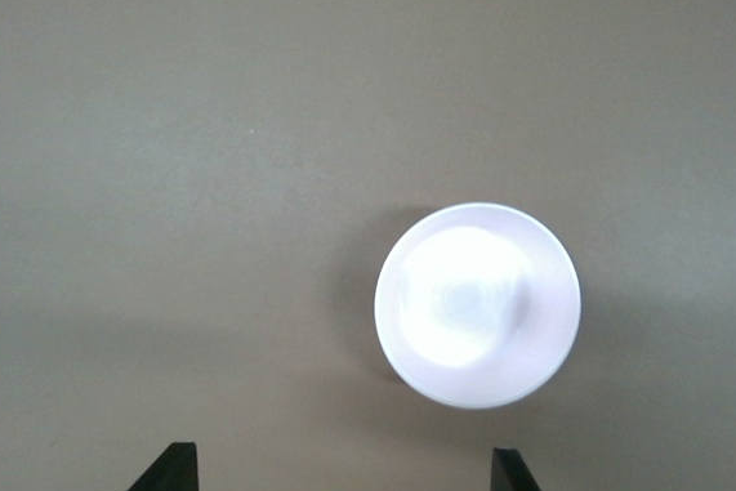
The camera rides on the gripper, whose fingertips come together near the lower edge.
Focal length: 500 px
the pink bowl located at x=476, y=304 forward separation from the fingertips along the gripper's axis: 16.8cm
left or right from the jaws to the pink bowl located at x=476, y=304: right
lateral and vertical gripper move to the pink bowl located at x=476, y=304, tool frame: right by 7.5cm / up by 3.7cm
